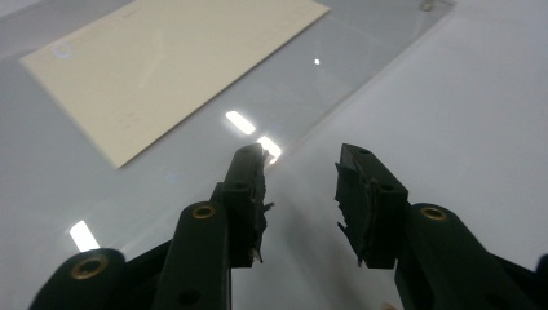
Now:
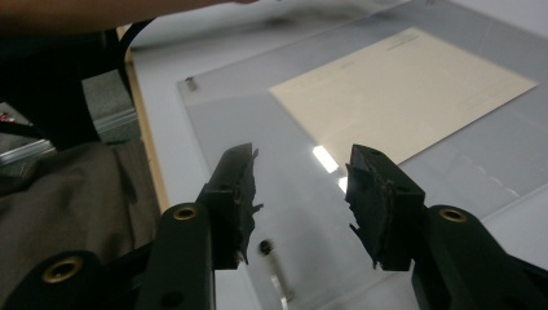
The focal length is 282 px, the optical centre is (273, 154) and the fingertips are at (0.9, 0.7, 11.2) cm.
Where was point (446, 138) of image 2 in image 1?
[242, 77]
